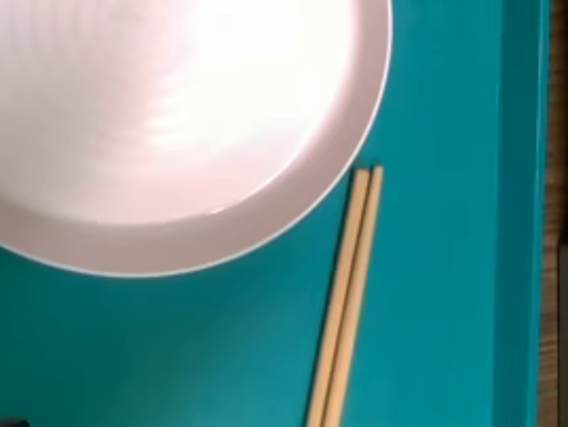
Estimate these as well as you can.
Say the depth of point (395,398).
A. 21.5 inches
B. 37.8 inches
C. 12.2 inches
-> C. 12.2 inches
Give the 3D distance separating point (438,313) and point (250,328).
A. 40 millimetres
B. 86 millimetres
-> B. 86 millimetres
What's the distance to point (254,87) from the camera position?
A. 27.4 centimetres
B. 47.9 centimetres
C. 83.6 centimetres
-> A. 27.4 centimetres
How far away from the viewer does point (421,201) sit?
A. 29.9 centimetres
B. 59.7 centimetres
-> A. 29.9 centimetres
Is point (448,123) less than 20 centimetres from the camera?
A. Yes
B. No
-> B. No
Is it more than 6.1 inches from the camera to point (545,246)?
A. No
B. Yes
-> B. Yes
